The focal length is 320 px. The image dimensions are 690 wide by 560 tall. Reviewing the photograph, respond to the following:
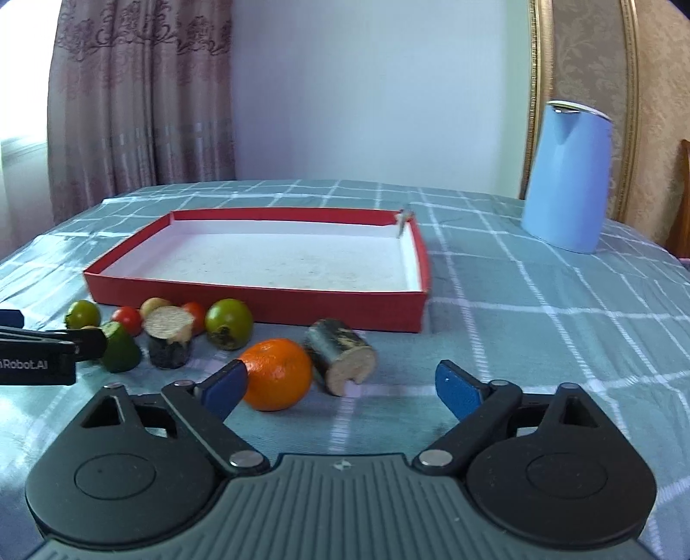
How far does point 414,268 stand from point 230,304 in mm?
173

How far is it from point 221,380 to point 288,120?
4.433 ft

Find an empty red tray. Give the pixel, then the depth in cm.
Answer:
(258, 303), 23.8 cm

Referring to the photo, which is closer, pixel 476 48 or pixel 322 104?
pixel 476 48

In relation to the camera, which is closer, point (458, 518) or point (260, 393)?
point (458, 518)

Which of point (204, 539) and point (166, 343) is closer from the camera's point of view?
point (204, 539)

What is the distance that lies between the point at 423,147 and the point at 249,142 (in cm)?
77.9

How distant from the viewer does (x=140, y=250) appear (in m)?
0.34

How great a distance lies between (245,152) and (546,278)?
4.581 ft

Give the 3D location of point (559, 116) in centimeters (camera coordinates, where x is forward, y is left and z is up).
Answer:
(35.1, -32.5, 25.8)

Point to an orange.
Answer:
[278, 372]

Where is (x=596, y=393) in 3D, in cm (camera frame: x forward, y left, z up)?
(16.9, -18.2, -7.6)

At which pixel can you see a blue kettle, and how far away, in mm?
(565, 176), 387 mm

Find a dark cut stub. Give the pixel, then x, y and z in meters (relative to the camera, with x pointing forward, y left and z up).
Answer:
(345,362), at (0.178, -0.001, -0.042)

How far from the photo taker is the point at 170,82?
896 millimetres

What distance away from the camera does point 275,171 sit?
1354mm

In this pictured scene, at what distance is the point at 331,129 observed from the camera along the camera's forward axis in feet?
3.86

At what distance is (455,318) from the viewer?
256 mm

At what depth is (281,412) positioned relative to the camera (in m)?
0.17

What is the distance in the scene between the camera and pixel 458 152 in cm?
103.6

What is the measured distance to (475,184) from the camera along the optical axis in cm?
106.1
